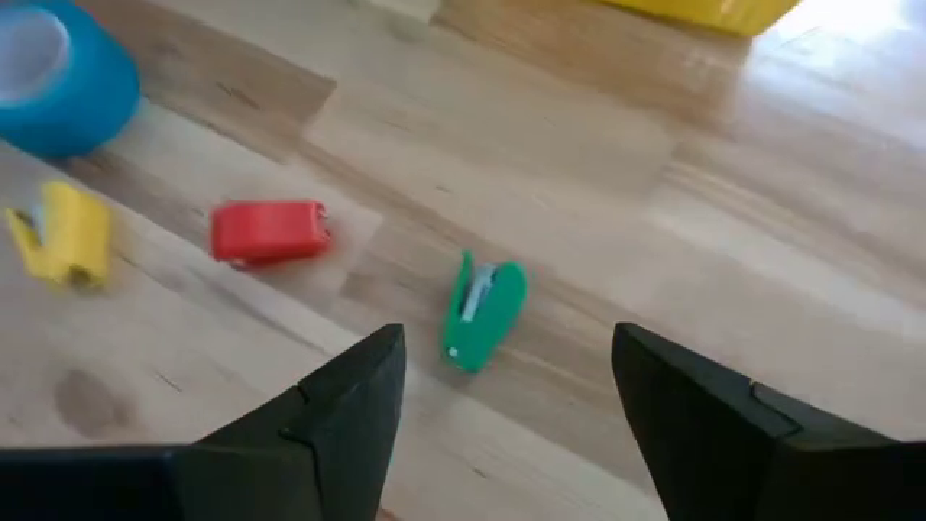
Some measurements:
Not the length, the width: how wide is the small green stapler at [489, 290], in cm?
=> 2.2 centimeters.
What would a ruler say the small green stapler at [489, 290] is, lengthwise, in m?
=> 0.036 meters.
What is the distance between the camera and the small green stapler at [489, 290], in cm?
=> 15.9 centimeters.
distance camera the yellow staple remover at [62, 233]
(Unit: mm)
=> 168 millimeters.
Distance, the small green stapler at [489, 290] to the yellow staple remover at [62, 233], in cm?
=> 15.6 centimeters.
